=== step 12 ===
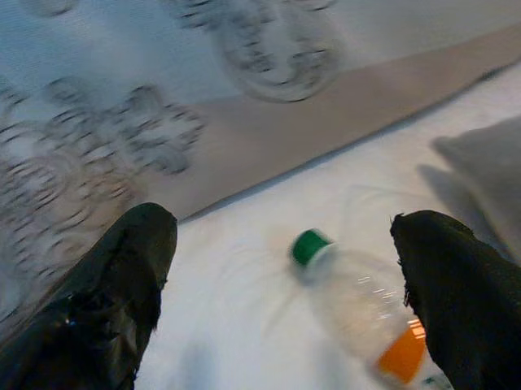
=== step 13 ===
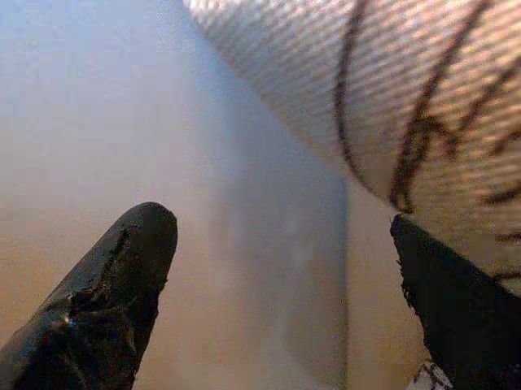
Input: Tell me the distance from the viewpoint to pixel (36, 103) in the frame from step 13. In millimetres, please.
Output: about 222 millimeters
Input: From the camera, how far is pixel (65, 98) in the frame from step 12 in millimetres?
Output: about 211 millimeters
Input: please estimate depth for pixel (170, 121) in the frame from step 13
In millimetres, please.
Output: about 248 millimeters
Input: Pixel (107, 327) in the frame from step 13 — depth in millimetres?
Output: about 62 millimeters
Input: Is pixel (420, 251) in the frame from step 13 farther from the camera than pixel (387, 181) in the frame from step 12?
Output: no
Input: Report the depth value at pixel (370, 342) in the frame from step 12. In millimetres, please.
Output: about 250 millimeters
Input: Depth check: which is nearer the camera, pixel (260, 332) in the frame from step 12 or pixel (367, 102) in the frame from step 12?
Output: pixel (260, 332) in the frame from step 12
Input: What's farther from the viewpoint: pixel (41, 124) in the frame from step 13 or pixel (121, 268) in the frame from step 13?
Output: pixel (41, 124) in the frame from step 13
